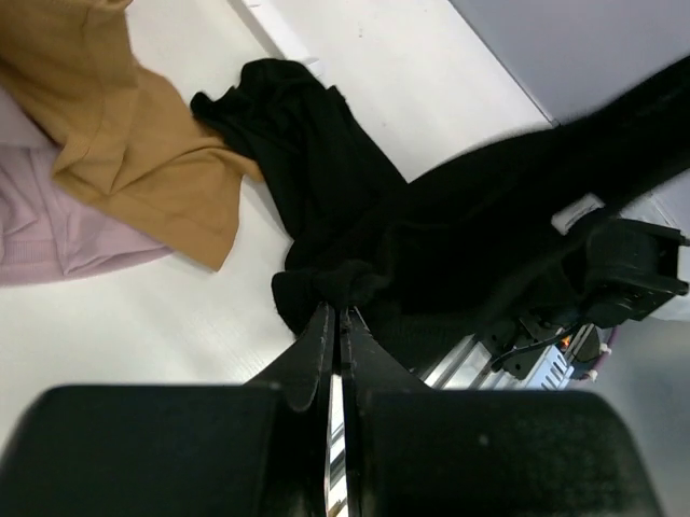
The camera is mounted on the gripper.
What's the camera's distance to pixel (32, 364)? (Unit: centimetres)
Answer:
It's roughly 29.5 centimetres from the lens.
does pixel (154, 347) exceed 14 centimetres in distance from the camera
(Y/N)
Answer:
Y
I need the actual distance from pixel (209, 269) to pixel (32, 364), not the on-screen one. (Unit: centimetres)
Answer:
It comes to 14.0 centimetres.
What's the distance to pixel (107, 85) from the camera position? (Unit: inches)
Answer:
The camera is 10.8 inches from pixel (107, 85).
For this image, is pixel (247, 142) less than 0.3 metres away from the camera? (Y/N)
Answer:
N
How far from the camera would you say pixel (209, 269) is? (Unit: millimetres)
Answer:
Estimated at 359 millimetres.
